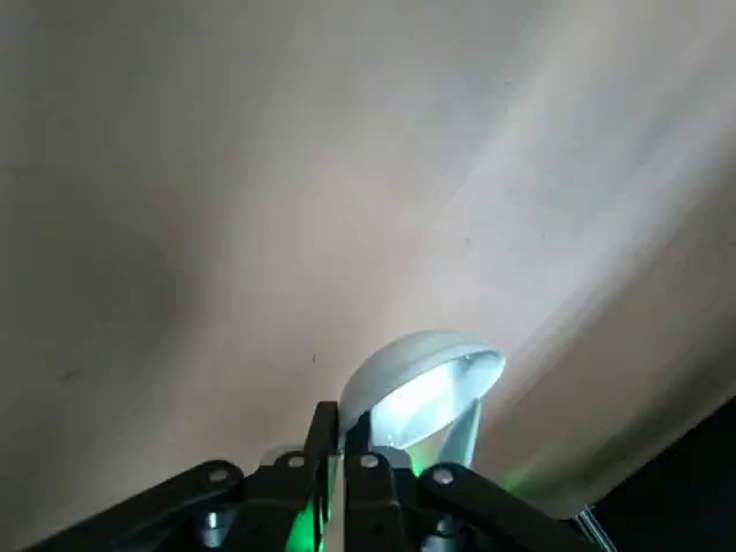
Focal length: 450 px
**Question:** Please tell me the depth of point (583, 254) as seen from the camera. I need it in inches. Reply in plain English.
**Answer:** The depth is 19.4in.

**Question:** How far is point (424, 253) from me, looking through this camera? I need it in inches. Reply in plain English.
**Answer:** 16.0in from the camera.

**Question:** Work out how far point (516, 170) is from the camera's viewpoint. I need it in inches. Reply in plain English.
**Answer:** It's 15.0in away.

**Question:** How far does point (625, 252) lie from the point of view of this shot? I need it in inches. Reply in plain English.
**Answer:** It's roughly 20.4in from the lens.

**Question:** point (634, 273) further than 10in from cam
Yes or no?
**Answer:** yes

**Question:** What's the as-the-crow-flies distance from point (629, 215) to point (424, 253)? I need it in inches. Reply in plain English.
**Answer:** Somewhere around 9.6in.

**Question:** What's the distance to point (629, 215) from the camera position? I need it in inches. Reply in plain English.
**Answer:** Its depth is about 18.8in.

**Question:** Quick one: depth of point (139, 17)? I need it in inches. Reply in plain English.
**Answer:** The camera is 9.0in from point (139, 17).

